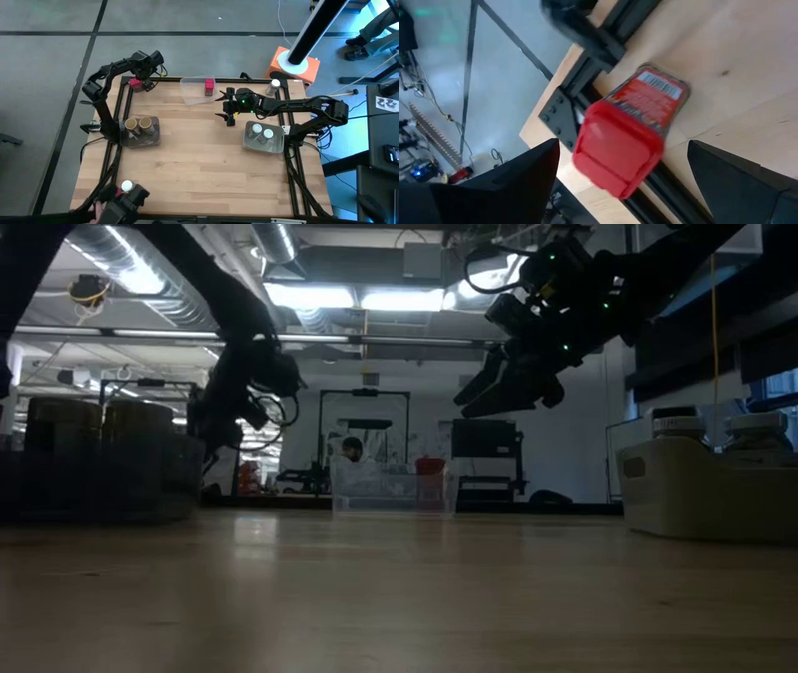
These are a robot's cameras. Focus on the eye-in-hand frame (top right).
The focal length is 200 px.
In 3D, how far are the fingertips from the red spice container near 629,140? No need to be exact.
1 centimeter.
